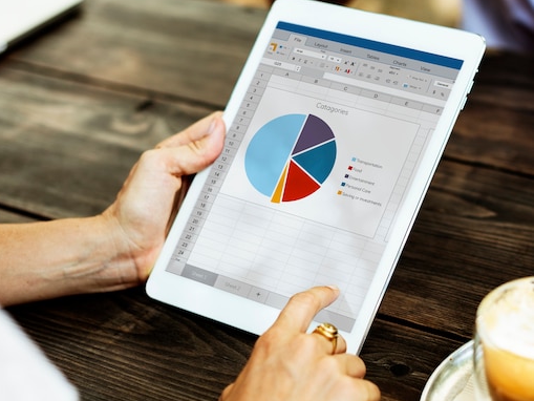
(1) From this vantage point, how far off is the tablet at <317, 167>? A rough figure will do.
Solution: 62 centimeters
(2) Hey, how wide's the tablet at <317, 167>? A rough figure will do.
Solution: 12 centimeters
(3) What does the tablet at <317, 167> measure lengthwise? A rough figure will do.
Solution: 20 centimeters
